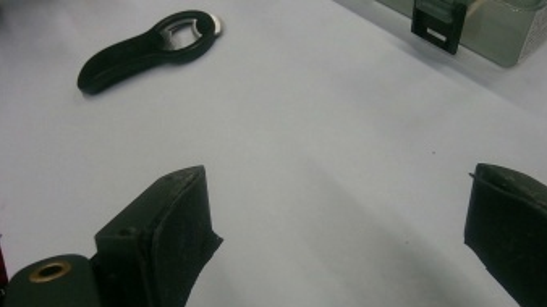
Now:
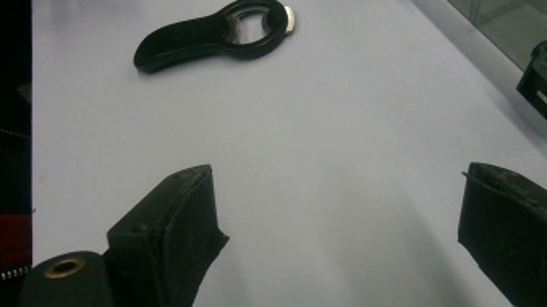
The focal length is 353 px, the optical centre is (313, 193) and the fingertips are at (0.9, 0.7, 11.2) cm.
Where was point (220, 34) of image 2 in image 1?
[156, 46]
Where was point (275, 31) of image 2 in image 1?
[205, 35]
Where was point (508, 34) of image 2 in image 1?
out of view
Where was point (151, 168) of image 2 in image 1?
[119, 181]
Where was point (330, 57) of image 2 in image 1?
[259, 45]
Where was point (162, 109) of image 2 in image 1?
[114, 119]
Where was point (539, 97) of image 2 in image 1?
[430, 33]
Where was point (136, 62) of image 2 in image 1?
[80, 84]
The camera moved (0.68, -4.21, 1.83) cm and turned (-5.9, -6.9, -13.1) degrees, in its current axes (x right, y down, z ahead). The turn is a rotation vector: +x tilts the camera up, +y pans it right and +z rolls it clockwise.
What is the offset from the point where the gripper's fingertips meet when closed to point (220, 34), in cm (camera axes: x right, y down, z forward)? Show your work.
Same point in image 1: (156, 46)
Lens distortion: small
Without the rotation = (156, 46) rotated by (5.9, 6.9, 13.1) degrees = (239, -20)
Disparity in y = -20 - 34 = -54 px
Pixels from centre = -20 - 193 = -213 px
Depth = (focal length * move down - pixels from centre * move ahead) / disparity = (353 * (-4.21) - (-213) * 1.83) / (-54) = (-1486.13 - (-389.79)) / (-54) = -1096.34 / (-54) = 20.3 cm
Right of the camera = (x - centre x) * depth / focal length = (220 - 313) * 20.3 / 353 = -5.3 cm
Down from the camera = (y - centre y) * depth / focal length = (34 - 193) * 20.3 / 353 = -9.1 cm
Offset = (right, down, depth) - fingertips = (-5.3, -9.1, 20.3) - (0.9, 0.7, 11.2) = (-6.2, -9.8, 9.1) cm
If I closed now, would that point be between the fingertips? no
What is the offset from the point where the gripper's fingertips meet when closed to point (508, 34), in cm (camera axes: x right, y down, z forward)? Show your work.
Same point in image 1: out of view, so can't triangulate
Depth by eye ≈ 15.9 cm
Right of the camera = (x - centre x) * depth / focal length = (508 - 313) * 15.9 / 353 = 8.8 cm
Down from the camera = (y - centre y) * depth / focal length = (34 - 193) * 15.9 / 353 = -7.2 cm
Offset = (right, down, depth) - fingertips = (8.8, -7.2, 15.9) - (0.9, 0.7, 11.2) = (7.9, -7.9, 4.7) cm
If I closed now, would that point be between the fingertips? no
